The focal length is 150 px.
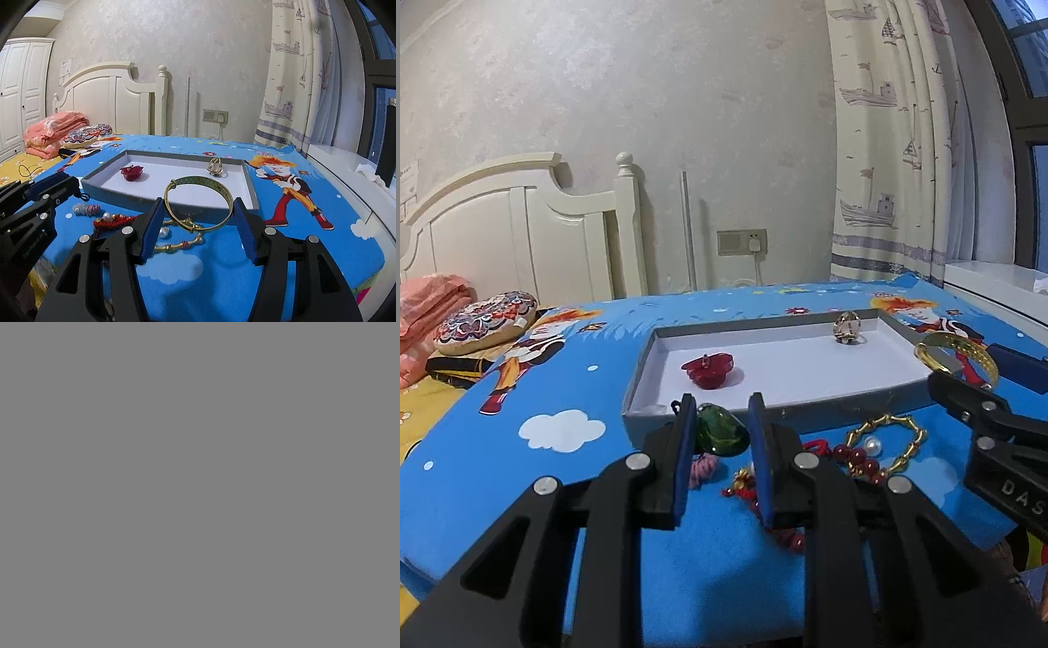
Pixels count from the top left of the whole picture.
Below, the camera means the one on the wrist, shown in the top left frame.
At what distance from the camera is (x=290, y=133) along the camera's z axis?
65.9 cm

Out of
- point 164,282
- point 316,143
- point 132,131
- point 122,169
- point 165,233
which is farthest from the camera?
point 132,131

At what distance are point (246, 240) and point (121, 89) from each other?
1.263 m

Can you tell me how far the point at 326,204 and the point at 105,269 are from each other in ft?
1.260

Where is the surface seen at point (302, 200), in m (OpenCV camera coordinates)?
(0.204, 0.073, 0.247)

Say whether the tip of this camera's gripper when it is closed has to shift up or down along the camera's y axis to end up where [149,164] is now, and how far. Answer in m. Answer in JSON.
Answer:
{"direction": "up", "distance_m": 0.036}

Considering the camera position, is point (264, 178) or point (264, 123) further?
point (264, 123)

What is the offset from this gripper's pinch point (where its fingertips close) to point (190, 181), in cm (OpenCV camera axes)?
(-0.9, -1.8, 2.3)

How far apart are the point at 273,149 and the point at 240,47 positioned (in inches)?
30.67

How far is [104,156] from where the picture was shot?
1.308 ft

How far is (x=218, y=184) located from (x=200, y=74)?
3.272 feet

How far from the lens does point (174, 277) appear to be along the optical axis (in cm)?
12.2

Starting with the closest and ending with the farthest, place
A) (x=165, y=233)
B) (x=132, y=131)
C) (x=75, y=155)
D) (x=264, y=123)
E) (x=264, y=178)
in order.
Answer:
(x=165, y=233) < (x=264, y=178) < (x=75, y=155) < (x=264, y=123) < (x=132, y=131)

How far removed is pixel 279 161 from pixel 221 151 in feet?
0.640

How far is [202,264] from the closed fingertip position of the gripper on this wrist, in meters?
0.073

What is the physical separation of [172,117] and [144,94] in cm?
27.2

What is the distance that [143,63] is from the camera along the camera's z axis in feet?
3.039

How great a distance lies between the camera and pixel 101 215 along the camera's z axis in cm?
18.9

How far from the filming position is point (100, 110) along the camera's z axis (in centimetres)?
106.8

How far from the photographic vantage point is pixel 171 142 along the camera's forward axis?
21.44 inches

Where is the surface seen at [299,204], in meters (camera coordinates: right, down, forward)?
(0.188, 0.077, 0.235)

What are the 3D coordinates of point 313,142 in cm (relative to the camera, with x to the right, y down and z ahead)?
(44.0, -8.3, 46.7)

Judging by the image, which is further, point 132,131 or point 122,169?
point 132,131

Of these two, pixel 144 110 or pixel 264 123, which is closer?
pixel 264 123

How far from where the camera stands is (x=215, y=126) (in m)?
1.041

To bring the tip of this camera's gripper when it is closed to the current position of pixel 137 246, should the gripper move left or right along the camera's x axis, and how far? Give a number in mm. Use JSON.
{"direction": "left", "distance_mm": 31}

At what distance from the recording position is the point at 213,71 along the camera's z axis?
0.900m
